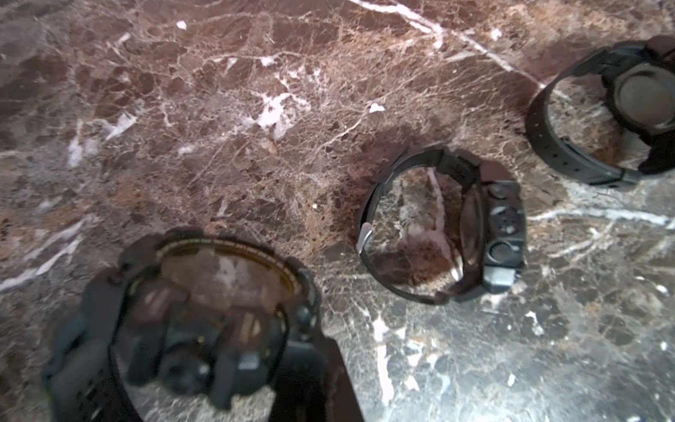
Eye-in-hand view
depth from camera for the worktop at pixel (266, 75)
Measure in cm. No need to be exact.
17
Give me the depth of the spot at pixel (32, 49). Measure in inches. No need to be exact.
6
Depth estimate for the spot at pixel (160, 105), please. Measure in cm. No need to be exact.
16
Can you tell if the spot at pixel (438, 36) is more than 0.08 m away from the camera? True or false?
True
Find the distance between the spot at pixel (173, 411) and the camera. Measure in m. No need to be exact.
0.14
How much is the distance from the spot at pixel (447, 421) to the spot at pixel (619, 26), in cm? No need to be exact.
27
